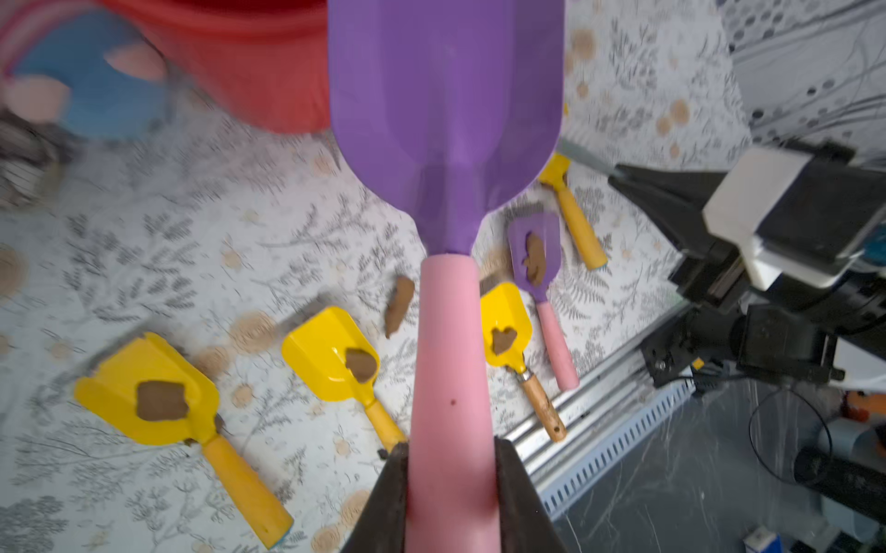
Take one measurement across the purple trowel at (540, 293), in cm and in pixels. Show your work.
Physical span: about 16.3 cm
Edges: (531, 215), (549, 358)
Span in pixels = sqrt((549 - 531)^2 + (358 - 215)^2) = 144 px
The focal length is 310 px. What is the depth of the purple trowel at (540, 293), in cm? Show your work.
Distance = focal length * physical span / span in pixels = 310 * 16.3 / 144 = 35.1 cm
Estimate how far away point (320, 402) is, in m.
0.315
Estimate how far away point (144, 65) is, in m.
0.214
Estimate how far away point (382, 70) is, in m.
0.099
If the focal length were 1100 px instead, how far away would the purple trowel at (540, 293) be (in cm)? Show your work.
Distance = focal length * physical span / span in pixels = 1100 * 16.3 / 144 = 124.5 cm
